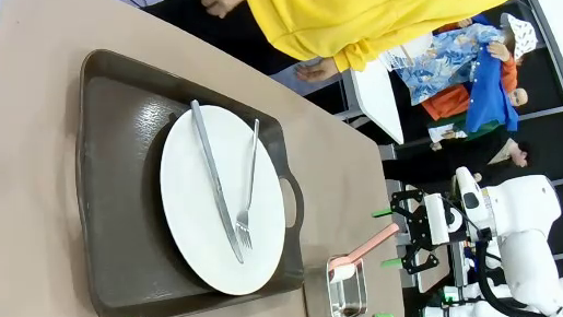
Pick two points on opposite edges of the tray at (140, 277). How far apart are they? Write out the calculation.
Real size ≈ 28.1 cm
Edge pixels: (174, 75), (204, 310)
Apparent size = sqrt((204 - 174)^2 + (310 - 75)^2) = 237 px
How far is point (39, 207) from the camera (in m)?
0.33
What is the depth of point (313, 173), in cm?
80.0
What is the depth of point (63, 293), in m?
0.33
